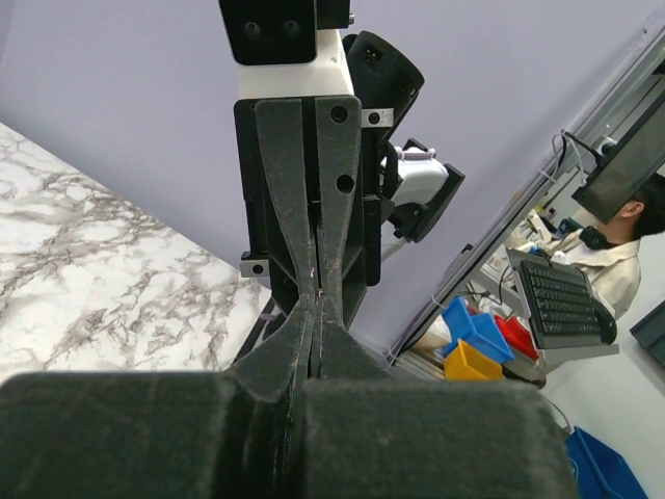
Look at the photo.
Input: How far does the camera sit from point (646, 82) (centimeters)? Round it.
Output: 69
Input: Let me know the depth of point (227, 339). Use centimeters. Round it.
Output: 71
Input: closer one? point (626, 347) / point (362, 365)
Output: point (362, 365)
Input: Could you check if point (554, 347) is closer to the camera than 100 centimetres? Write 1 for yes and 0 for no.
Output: 1
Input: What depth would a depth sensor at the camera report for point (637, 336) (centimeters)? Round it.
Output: 233
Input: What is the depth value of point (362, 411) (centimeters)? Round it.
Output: 3
